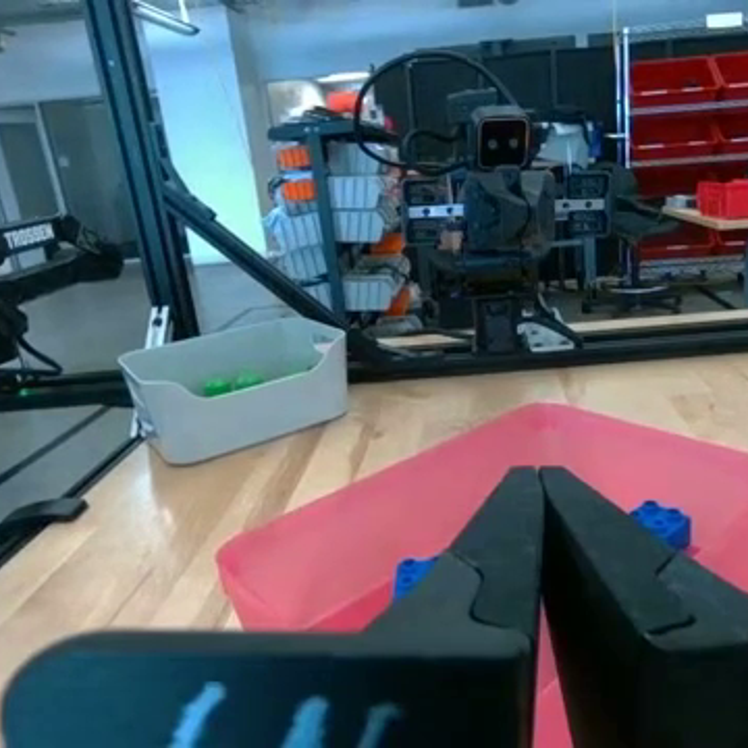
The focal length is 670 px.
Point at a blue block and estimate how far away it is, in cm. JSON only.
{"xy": [668, 518], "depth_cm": 39.7}
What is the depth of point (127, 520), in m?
0.502
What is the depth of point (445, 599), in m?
0.063
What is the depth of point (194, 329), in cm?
74.6
